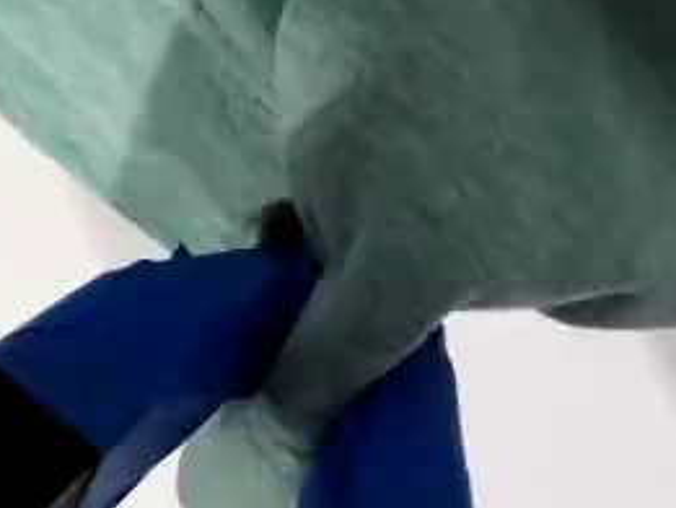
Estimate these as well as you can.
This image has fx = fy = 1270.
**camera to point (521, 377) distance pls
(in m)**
0.209 m

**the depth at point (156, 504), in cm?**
26.8 cm

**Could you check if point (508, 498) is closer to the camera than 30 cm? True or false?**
True

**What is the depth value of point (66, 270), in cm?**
25.0 cm

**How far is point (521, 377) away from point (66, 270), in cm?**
9.5 cm

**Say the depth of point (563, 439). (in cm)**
21.1 cm

